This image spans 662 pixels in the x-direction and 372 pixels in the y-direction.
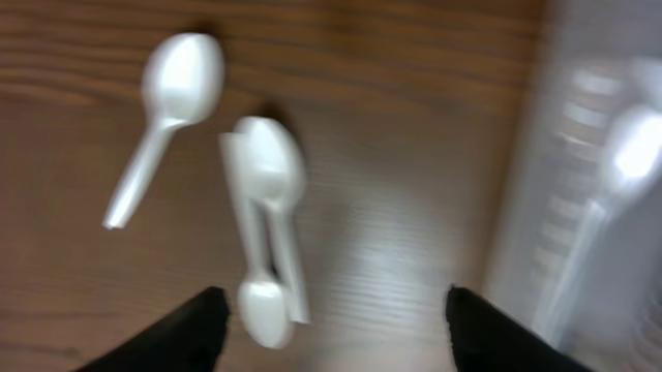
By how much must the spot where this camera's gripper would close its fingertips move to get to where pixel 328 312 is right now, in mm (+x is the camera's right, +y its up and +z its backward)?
(-3, -67, -172)

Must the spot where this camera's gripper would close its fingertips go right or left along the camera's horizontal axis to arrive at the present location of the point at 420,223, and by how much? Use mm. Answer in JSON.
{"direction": "right", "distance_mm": 61}

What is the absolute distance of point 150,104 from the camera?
223mm

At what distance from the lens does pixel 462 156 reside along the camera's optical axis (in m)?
0.212

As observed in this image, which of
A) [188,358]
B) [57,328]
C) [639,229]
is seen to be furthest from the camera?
[57,328]

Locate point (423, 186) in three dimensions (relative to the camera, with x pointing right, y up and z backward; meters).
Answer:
(0.060, 0.000, -0.222)

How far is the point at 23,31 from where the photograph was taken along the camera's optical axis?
0.706 feet

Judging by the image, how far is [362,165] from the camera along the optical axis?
22.2 cm

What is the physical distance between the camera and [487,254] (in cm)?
23.4

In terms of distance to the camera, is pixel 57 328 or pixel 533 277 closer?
pixel 533 277

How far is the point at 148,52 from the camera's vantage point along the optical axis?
0.211 metres

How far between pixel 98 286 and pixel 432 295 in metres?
0.278

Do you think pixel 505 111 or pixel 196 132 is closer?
pixel 505 111

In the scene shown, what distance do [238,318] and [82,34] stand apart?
0.233 meters

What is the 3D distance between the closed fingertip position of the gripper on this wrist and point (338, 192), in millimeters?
138

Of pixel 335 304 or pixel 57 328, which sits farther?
pixel 57 328

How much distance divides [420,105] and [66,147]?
0.250 metres

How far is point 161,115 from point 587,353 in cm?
35.5

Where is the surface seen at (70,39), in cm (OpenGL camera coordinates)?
(-16.9, 9.5, -21.4)

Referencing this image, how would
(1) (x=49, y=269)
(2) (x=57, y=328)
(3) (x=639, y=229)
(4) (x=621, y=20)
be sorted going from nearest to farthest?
(4) (x=621, y=20) < (3) (x=639, y=229) < (1) (x=49, y=269) < (2) (x=57, y=328)

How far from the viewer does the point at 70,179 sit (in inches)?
9.85

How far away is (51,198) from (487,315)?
31.5 centimetres

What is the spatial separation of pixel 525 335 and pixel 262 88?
19.1 cm

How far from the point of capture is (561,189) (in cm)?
21.2

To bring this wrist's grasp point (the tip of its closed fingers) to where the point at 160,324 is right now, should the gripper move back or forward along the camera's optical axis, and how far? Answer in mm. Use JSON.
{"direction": "back", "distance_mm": 27}

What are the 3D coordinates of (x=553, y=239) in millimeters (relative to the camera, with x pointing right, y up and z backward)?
(149, -36, -224)

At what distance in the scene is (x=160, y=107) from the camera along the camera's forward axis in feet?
0.710
